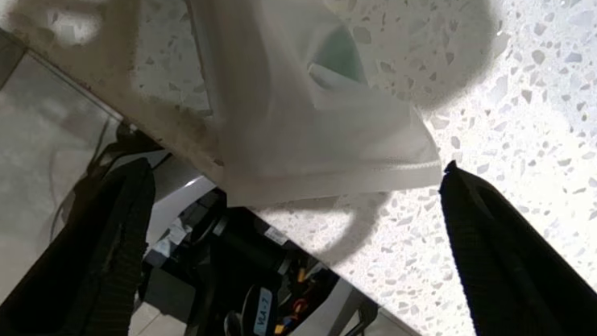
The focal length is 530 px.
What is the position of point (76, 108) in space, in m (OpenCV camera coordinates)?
(-0.460, -0.124, 1.064)

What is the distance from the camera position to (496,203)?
0.380 feet

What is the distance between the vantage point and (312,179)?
0.148 metres

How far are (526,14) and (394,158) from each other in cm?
6.0

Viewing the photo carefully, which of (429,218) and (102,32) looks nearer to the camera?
(102,32)

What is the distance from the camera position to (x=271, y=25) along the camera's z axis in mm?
126

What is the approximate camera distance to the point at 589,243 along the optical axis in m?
0.198

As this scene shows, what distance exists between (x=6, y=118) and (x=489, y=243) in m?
1.151

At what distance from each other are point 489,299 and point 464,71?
0.280 feet

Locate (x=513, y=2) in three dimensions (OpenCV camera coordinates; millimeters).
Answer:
(61, -47, 159)

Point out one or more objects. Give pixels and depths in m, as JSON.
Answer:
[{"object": "translucent sachet", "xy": [296, 105], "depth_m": 0.135}]

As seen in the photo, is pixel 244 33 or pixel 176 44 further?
pixel 176 44

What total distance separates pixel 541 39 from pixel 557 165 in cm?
4.4

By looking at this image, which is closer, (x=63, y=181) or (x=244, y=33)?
(x=244, y=33)

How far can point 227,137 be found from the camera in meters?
0.152

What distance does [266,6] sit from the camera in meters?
0.125

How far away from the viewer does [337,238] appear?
18.8cm

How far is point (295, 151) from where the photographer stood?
0.467ft
